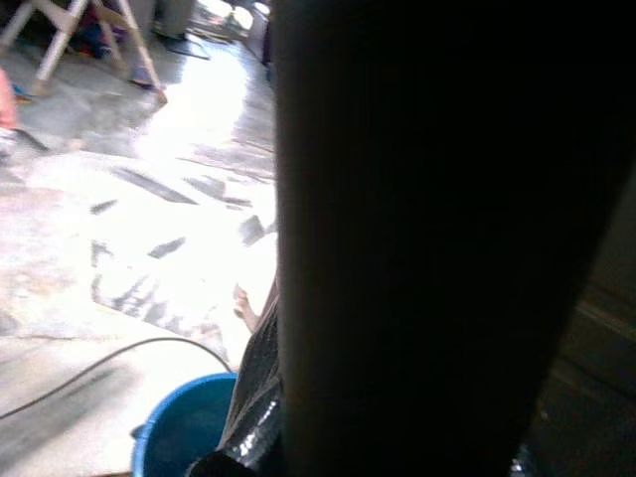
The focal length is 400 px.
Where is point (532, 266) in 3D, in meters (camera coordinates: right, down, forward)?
(0.034, 0.005, 0.064)

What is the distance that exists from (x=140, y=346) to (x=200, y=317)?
0.17 metres

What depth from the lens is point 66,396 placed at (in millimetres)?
813

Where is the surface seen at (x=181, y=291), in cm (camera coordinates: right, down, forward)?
(-38.5, 16.2, 113.1)

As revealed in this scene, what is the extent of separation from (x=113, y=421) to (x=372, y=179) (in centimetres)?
93.5

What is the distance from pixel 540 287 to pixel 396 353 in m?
0.03

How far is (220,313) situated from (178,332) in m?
0.13

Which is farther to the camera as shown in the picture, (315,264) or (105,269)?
(105,269)

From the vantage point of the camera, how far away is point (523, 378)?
0.236 feet

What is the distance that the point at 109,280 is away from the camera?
3.533 feet

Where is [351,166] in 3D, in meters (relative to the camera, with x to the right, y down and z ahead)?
(0.005, -0.010, 0.062)

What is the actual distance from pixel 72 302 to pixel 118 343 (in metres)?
0.17

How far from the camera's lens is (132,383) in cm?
87.6

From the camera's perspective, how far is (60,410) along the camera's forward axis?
790mm

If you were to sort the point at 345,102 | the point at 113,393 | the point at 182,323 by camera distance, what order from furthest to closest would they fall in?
the point at 182,323
the point at 113,393
the point at 345,102

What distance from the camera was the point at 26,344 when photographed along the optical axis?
0.87 metres

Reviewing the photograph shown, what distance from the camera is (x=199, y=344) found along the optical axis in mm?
1011

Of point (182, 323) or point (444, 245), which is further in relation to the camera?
point (182, 323)

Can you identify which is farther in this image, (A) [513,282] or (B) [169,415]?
(B) [169,415]

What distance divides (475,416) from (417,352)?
18 mm

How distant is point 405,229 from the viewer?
0.204ft

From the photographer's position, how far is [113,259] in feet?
3.75

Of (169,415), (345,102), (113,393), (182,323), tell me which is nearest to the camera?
(345,102)
